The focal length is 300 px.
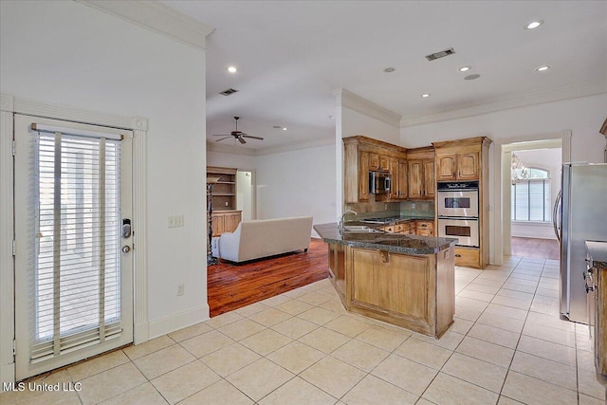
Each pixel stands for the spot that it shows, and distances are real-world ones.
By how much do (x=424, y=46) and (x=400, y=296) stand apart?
293cm

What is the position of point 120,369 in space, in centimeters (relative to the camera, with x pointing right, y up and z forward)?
(-144, -132, 239)

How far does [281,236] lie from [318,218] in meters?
3.26

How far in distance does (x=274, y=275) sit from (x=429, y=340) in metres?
2.85

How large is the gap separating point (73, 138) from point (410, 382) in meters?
3.21

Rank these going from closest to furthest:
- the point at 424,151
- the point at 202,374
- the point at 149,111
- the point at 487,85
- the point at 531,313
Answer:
the point at 202,374
the point at 149,111
the point at 531,313
the point at 487,85
the point at 424,151

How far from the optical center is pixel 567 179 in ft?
10.8

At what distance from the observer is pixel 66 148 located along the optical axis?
2396 millimetres

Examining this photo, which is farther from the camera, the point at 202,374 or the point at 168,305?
the point at 168,305

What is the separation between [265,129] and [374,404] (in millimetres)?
6954

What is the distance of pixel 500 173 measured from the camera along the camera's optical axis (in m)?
5.65

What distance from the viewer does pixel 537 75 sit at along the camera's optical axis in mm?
4535

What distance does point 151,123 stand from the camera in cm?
287

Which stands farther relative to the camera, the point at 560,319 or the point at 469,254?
the point at 469,254

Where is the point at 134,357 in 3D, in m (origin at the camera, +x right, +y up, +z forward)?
(-1.44, -1.32, 2.57)

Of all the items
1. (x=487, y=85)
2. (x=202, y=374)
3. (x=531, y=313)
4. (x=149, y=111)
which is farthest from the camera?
(x=487, y=85)

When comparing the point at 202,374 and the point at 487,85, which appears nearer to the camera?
the point at 202,374

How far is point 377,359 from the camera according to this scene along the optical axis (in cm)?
250

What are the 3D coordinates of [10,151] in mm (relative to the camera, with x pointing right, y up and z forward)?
(-2109, 369, 2178)

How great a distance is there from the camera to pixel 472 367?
2389 millimetres

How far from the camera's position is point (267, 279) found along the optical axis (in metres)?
4.89

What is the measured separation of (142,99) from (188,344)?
2314 millimetres

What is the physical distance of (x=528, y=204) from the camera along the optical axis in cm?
948
